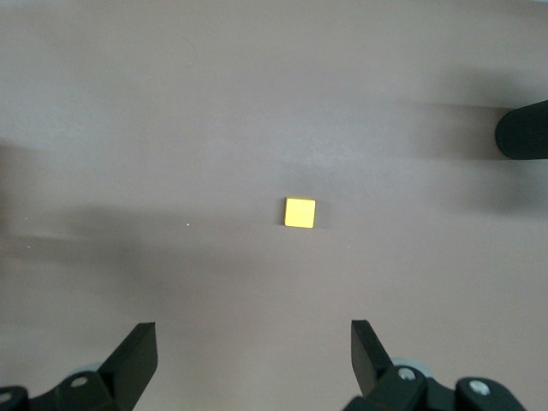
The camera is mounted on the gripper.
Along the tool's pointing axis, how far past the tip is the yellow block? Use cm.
42.5
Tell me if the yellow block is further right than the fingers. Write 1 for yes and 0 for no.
1
